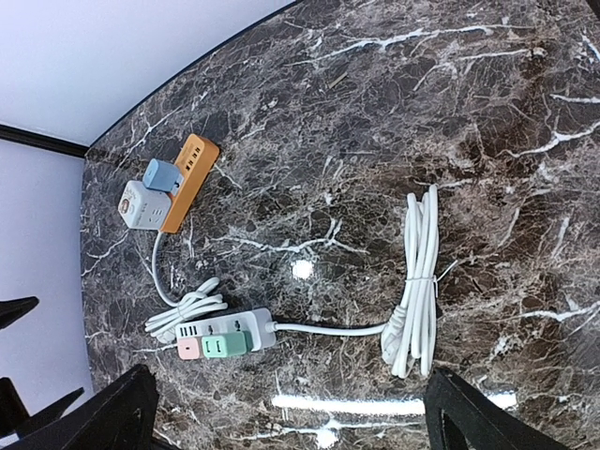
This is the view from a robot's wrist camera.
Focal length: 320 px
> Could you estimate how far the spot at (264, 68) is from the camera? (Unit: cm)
44.0 centimetres
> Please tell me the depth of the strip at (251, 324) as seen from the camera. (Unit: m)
0.365 metres
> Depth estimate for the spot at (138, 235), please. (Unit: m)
0.565 metres
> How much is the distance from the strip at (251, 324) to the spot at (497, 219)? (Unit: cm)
29.1 centimetres
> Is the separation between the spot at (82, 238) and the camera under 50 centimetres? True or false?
false
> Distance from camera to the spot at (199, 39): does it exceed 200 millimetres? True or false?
true
